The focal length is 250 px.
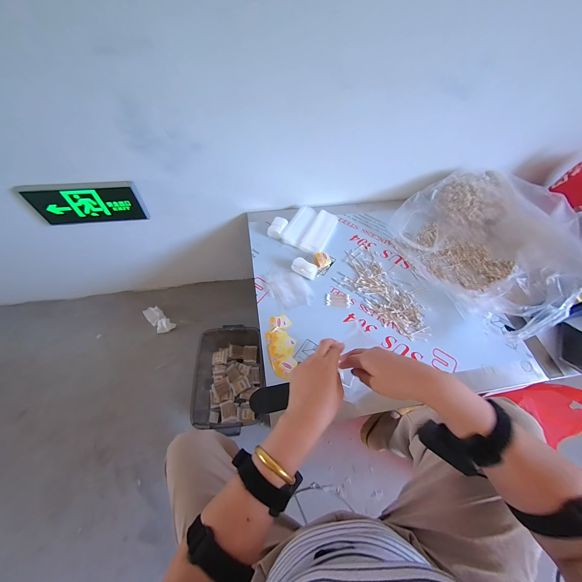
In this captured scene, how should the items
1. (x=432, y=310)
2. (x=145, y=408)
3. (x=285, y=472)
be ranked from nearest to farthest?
(x=285, y=472)
(x=432, y=310)
(x=145, y=408)

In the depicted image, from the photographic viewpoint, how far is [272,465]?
30.7 cm

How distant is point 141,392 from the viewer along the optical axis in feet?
3.361

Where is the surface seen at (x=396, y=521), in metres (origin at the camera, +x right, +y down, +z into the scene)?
(0.181, 0.396, 0.425)

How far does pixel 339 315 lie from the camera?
0.767m

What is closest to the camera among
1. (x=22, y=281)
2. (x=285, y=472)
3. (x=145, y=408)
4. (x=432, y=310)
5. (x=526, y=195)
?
(x=285, y=472)

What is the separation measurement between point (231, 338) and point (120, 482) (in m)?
0.619

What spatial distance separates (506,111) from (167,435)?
7.030 feet

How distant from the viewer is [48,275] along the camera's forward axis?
1336 mm

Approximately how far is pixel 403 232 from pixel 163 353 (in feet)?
3.782

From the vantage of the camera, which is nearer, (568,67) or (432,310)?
(432,310)

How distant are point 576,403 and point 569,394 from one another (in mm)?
26

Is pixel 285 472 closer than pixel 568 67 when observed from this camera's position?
Yes

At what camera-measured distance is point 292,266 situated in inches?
32.37

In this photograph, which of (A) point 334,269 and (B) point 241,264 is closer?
(A) point 334,269

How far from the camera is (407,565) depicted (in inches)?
9.02

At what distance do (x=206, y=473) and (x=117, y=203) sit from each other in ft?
2.811

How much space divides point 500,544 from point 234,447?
551 millimetres

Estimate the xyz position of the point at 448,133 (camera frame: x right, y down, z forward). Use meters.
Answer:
(0.895, -0.898, 1.409)

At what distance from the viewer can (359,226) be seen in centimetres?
96.9

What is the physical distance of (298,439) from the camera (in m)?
0.325

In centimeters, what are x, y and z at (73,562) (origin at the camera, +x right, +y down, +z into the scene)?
(-65.1, 81.2, 74.1)

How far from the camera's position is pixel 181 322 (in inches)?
47.68
